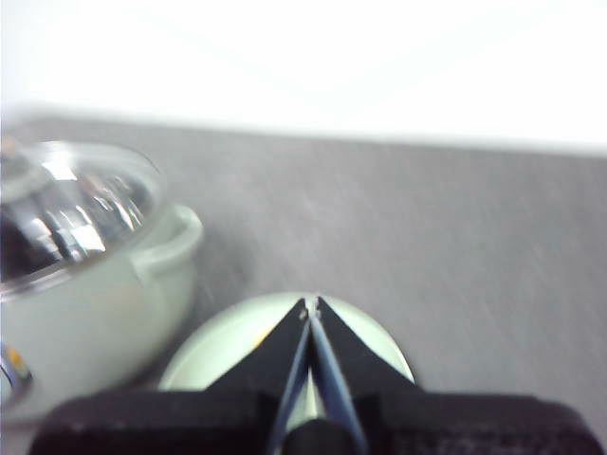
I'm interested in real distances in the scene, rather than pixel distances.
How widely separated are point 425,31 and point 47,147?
555 mm

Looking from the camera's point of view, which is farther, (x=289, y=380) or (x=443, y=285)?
(x=443, y=285)

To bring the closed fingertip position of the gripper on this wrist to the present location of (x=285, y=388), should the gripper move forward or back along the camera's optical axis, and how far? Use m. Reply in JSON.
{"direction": "back", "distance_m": 0.052}

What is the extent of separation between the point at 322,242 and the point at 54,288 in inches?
12.16

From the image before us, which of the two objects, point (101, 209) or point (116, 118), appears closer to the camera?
point (101, 209)

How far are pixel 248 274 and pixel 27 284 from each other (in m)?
0.24

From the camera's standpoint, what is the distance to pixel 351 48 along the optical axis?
2.402 ft

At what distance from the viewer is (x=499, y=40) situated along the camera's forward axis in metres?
0.65

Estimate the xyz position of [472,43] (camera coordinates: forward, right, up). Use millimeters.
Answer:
(663, 249, 283)

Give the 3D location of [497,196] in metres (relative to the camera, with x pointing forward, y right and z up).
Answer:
(0.594, 0.258, 0.041)

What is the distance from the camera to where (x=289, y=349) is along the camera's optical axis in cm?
9.5

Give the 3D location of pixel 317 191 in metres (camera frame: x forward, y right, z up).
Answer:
(0.643, 0.009, 0.053)

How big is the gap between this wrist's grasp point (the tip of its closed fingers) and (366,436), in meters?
0.07

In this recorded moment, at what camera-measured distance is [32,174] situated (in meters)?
0.35

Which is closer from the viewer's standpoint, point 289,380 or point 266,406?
point 266,406

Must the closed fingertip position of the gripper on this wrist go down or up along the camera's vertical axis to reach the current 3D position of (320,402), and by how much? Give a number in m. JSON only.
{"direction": "down", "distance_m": 0.018}

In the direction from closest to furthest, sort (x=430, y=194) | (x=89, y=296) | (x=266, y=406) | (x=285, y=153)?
(x=266, y=406) → (x=89, y=296) → (x=430, y=194) → (x=285, y=153)

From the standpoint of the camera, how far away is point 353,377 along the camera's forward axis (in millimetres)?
84

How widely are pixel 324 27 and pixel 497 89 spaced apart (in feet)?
0.99

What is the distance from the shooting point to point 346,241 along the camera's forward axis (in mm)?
534

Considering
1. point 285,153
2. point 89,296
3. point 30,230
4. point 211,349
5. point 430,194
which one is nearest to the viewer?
point 89,296

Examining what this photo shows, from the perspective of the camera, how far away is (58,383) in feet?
1.05

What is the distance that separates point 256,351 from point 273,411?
2.4 cm

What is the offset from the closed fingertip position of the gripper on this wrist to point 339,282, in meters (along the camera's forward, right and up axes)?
(0.339, 0.031, -0.036)

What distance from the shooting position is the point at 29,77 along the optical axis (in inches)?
38.85

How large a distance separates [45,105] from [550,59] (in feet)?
3.51

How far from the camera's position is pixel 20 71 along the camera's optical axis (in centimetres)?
98.3
